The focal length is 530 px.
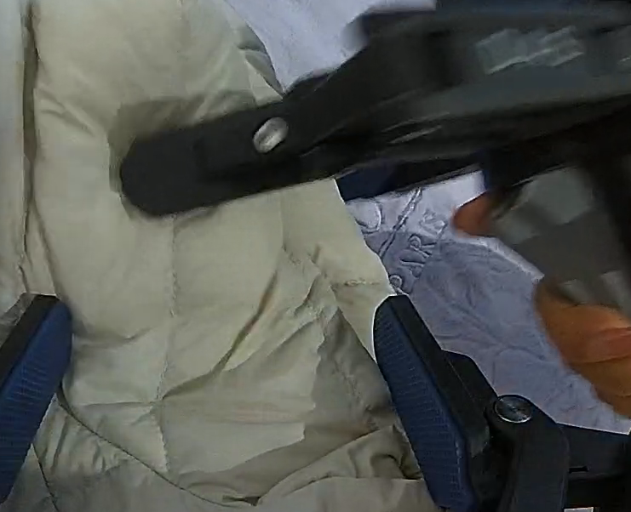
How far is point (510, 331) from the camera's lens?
0.26 m

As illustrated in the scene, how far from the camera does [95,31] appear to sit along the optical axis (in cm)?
9.2

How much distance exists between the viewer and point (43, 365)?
0.293 feet

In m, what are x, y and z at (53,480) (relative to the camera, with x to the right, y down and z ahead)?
(-0.059, 0.057, 0.107)

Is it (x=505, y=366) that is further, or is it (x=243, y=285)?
(x=505, y=366)

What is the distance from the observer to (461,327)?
24.7 centimetres

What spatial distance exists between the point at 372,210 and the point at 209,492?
173 millimetres

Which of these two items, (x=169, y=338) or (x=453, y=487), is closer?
(x=453, y=487)

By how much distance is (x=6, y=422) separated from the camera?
7.2 cm

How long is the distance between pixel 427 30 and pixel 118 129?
0.215ft

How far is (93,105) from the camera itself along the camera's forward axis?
0.316 feet

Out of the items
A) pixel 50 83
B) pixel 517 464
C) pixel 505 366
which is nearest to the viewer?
pixel 517 464

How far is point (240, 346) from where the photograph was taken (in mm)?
117

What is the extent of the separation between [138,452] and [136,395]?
14 mm

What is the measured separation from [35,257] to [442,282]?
0.645 feet

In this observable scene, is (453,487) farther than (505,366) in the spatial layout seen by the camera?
No

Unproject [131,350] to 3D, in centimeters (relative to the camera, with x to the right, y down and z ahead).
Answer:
(-3.9, 2.2, 10.9)

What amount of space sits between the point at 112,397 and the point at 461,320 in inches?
7.13

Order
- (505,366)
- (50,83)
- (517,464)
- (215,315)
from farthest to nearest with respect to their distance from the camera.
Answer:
(505,366) > (215,315) > (50,83) > (517,464)

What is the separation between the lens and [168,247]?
4.23 inches

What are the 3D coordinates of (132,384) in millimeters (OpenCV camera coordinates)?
(-39, 30, 109)

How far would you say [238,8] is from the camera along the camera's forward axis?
26.6cm

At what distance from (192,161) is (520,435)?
0.07 metres
